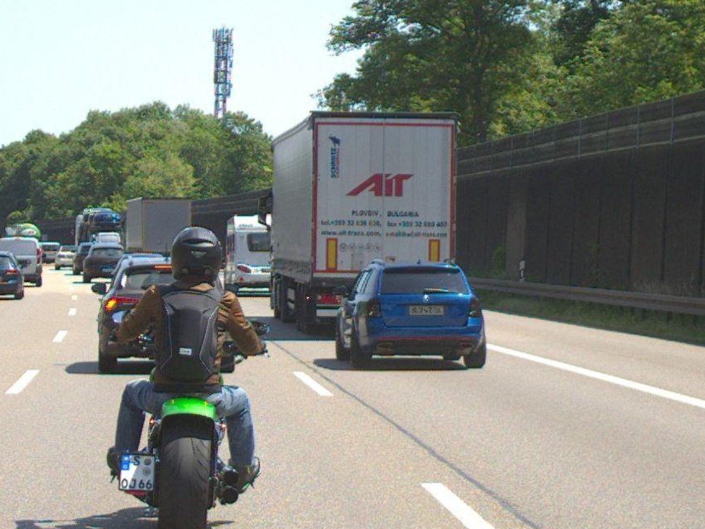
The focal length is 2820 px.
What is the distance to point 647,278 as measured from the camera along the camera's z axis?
6820 cm

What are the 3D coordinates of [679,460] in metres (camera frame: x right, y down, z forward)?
(2.44, 1.46, 21.15)

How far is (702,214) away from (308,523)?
4676 cm

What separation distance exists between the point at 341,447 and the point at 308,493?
4.30 meters

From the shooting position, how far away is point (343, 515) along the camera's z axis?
650 inches

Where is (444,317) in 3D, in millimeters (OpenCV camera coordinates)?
(1205, 688, 37096)

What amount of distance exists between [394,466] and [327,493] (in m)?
2.41

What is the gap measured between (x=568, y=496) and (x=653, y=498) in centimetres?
56

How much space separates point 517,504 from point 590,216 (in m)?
59.2

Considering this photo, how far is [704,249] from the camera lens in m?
61.7

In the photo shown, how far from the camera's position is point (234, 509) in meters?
14.2

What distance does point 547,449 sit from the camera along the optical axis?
2225cm

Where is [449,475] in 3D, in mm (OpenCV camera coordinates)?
(673, 1450, 19529)

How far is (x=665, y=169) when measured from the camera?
218ft

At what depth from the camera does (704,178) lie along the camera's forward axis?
6159 cm

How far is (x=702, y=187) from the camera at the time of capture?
62.3m

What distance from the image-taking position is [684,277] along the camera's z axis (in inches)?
2503
